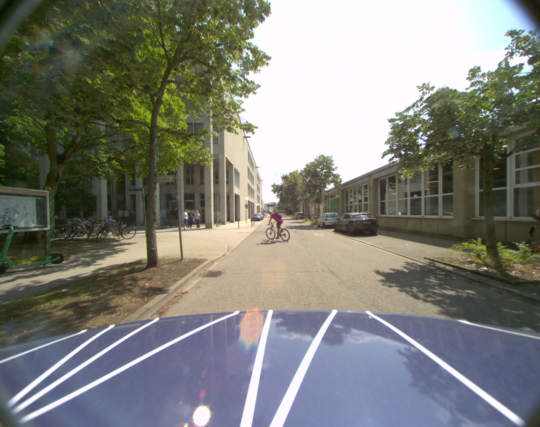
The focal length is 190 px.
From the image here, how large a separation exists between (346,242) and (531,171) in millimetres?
6972

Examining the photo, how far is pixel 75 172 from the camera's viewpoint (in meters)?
11.7

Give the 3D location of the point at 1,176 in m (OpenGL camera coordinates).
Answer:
(-16.43, 2.36, -11.57)

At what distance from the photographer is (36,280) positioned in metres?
4.58

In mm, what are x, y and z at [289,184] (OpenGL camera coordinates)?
(4684, 7729, -46944)

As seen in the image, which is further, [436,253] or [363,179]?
[363,179]

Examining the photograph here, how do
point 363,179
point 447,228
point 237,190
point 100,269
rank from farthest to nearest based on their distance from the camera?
point 237,190
point 363,179
point 447,228
point 100,269

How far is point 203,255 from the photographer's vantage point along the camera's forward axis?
7.61 meters

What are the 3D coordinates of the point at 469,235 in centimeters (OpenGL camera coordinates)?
(876, -89, -837)

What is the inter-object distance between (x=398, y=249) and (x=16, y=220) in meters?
13.0

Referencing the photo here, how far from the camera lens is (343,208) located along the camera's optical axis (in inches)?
931

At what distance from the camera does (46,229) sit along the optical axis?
597 centimetres

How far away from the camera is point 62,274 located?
503cm

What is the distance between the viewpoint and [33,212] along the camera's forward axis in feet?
18.8

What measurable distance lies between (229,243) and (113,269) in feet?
18.2

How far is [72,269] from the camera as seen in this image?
5347 millimetres

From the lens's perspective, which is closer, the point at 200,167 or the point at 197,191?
the point at 200,167

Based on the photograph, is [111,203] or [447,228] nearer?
[447,228]

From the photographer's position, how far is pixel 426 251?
779 centimetres

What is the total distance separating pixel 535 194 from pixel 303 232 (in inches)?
463

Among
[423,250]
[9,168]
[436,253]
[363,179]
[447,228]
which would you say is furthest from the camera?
[363,179]

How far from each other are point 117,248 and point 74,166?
729 cm

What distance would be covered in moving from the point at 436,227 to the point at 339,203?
51.6ft
